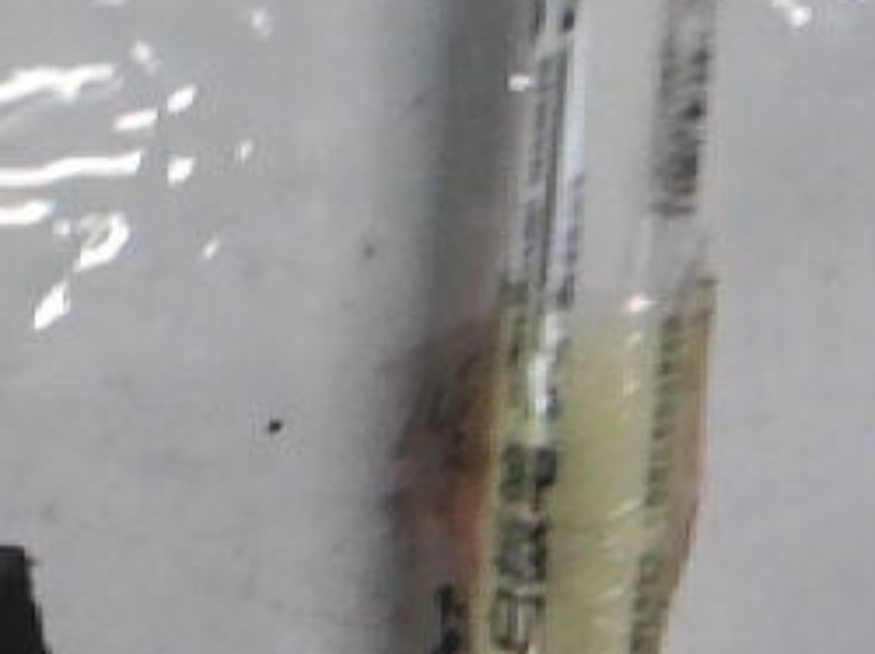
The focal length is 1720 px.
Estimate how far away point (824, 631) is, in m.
0.202
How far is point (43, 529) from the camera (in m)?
0.146
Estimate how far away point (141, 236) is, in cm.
14.7
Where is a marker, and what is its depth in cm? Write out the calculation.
Location: (610, 292)
Edge pixels: (498, 398), (700, 419)
Apparent span = √((700 − 498)² + (419 − 398)²) = 203 px
Actual span ≈ 1.8 cm
Depth = focal length × actual span ÷ apparent span = 1720 × 1.8 ÷ 203 = 15.3 cm
